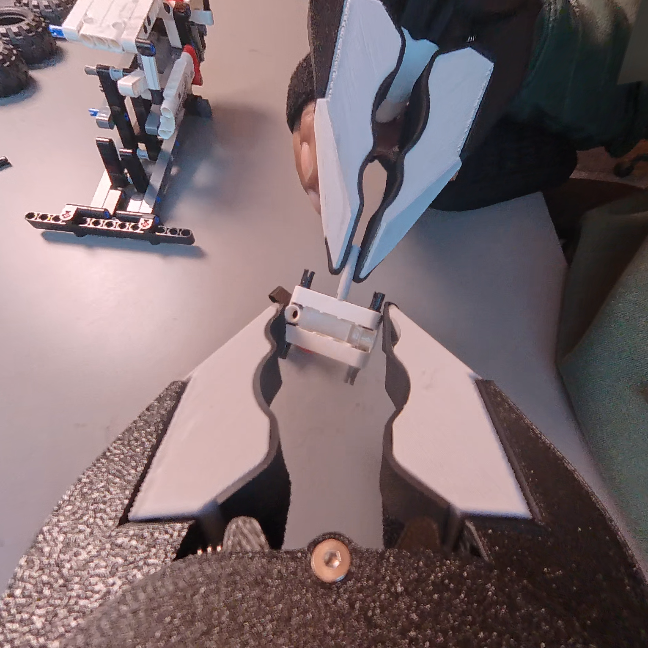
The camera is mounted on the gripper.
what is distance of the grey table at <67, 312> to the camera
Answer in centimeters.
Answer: Approximately 21.0 cm.
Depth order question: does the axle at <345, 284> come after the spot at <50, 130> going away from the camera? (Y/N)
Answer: N
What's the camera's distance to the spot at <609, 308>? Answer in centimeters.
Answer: Close to 18.0 cm.
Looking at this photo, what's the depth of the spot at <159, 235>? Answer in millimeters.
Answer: That's 232 mm.
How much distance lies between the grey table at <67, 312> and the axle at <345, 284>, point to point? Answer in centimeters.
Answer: It's about 17.3 cm.
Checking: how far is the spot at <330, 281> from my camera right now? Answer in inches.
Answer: Close to 9.2 in.
